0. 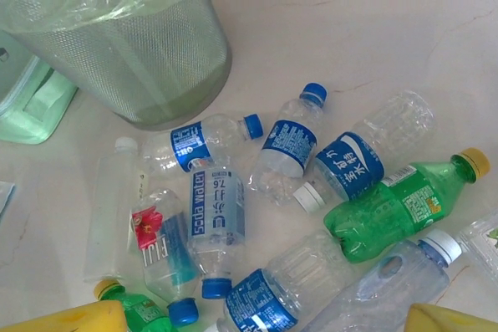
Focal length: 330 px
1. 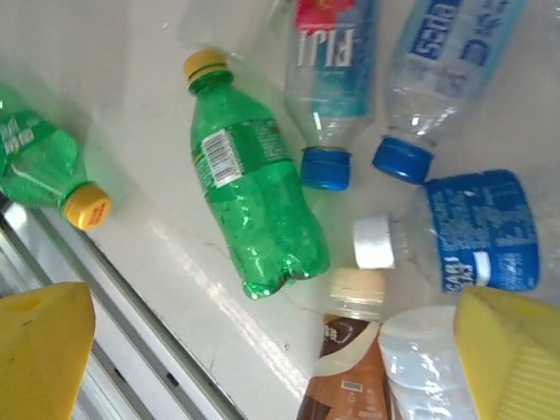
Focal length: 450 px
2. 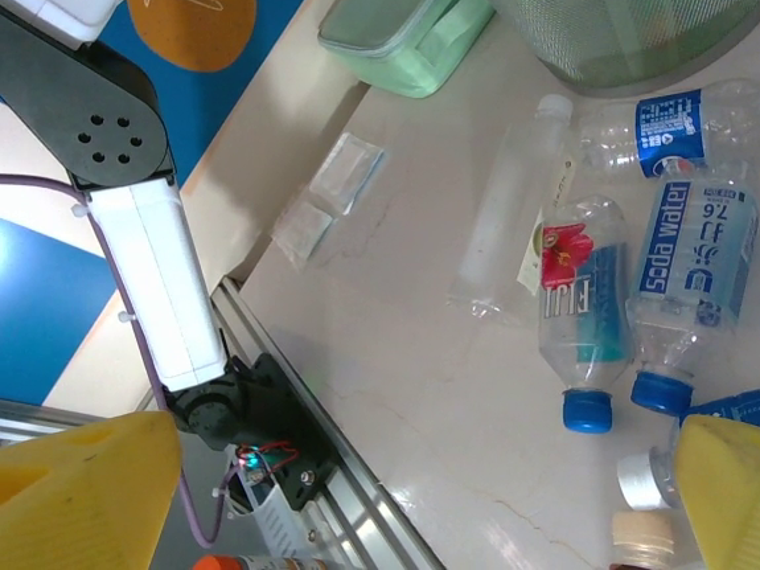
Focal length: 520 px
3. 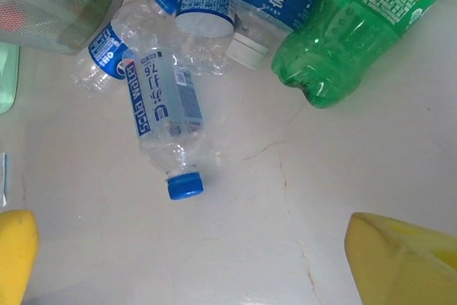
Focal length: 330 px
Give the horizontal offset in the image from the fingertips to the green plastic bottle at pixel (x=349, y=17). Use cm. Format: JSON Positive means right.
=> {"right_cm": 10.0}
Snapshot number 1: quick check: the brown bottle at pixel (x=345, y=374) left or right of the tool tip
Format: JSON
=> {"answer": "right"}
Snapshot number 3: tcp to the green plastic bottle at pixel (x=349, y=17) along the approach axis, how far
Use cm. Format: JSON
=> {"answer_cm": 14.5}
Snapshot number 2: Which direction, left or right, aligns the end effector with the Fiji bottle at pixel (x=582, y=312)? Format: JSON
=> {"answer": "right"}
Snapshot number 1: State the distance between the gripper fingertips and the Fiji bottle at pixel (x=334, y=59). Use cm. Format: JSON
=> {"answer_cm": 19.4}
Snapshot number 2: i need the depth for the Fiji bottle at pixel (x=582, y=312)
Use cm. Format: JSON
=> {"answer_cm": 34.0}
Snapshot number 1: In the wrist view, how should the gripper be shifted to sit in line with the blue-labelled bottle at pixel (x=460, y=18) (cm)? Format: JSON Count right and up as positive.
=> {"right_cm": 10.2, "up_cm": 2.4}
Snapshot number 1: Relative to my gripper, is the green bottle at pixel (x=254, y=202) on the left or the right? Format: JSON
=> {"answer": "left"}
